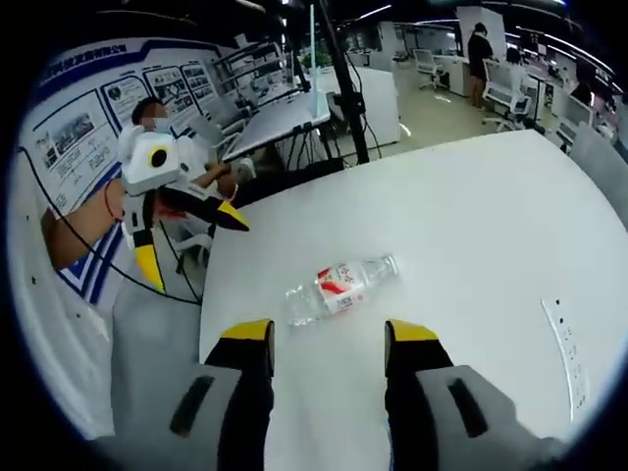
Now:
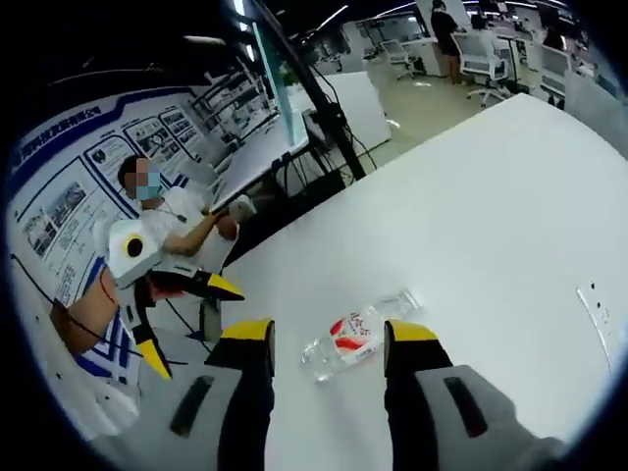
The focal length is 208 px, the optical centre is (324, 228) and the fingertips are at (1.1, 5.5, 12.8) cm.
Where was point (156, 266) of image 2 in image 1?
[170, 184]
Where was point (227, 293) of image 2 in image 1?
[234, 222]
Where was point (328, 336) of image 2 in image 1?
[313, 282]
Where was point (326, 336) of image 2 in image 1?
[311, 283]
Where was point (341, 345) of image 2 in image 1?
[326, 288]
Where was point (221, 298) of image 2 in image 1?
[221, 232]
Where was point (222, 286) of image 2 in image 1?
[231, 213]
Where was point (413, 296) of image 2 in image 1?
[395, 261]
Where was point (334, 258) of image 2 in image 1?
[328, 222]
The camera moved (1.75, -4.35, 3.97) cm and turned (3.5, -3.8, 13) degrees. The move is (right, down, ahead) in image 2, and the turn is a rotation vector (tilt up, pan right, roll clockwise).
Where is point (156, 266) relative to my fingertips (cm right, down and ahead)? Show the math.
Same point in image 1: (170, 184)
Lens distortion: too large to triangulate
Depth ≈ 19.5 cm
Right of the camera ≈ -21.3 cm
Down from the camera ≈ 4.8 cm
From the fingertips = (right, down, depth) - fingertips = (-21.3, 4.8, 19.5) - (1.1, 5.5, 12.8) = (-22.4, -0.7, 6.7) cm
Between the fingers? no
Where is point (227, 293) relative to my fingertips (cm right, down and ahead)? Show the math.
Same point in image 1: (234, 222)
Lens distortion: too large to triangulate
Depth ≈ 21.6 cm
Right of the camera ≈ -11.5 cm
Down from the camera ≈ 7.7 cm
From the fingertips = (right, down, depth) - fingertips = (-11.5, 7.7, 21.6) - (1.1, 5.5, 12.8) = (-12.6, 2.2, 8.8) cm
Between the fingers? no
